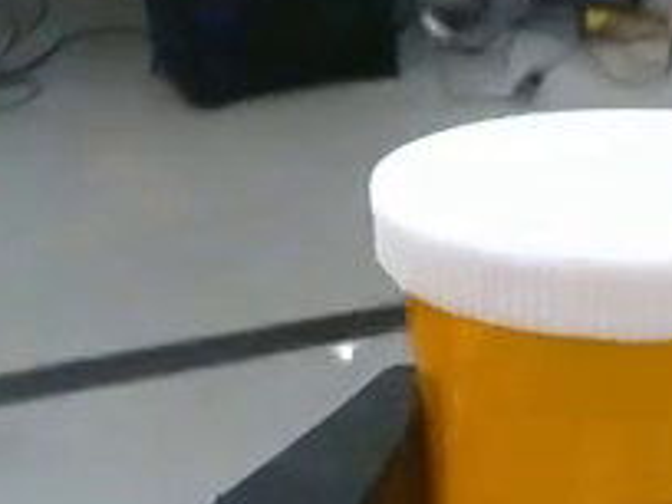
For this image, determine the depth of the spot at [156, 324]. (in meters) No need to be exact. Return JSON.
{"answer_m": 1.7}
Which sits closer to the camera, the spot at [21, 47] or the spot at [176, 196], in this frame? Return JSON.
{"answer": "spot at [176, 196]"}
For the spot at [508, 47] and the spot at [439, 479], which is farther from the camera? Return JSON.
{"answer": "spot at [508, 47]"}
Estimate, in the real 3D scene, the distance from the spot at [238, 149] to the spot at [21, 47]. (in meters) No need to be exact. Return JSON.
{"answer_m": 0.7}
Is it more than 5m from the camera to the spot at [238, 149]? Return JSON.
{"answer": false}
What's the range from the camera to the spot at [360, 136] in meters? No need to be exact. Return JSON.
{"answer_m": 2.1}
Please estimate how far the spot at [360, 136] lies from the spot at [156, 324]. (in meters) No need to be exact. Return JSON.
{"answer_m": 0.6}
